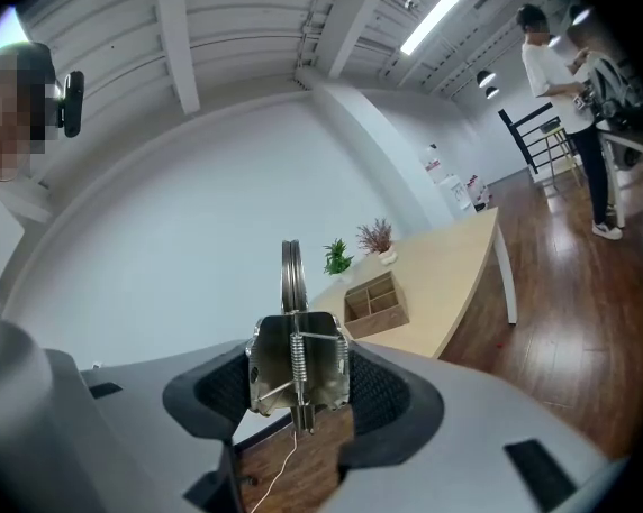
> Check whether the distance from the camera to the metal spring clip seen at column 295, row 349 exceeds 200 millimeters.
No.
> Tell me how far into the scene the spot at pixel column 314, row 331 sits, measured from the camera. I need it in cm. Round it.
Seen from the camera, the spot at pixel column 314, row 331 lies at a depth of 10 centimeters.
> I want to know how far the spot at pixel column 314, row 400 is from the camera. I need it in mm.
The spot at pixel column 314, row 400 lies at roughly 93 millimeters from the camera.
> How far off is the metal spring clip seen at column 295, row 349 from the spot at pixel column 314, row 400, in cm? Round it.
The real-world distance between the spot at pixel column 314, row 400 and the metal spring clip seen at column 295, row 349 is approximately 4 centimeters.
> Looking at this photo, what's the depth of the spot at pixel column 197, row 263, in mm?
The spot at pixel column 197, row 263 has a depth from the camera of 965 millimeters.
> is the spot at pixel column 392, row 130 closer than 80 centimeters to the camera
No.
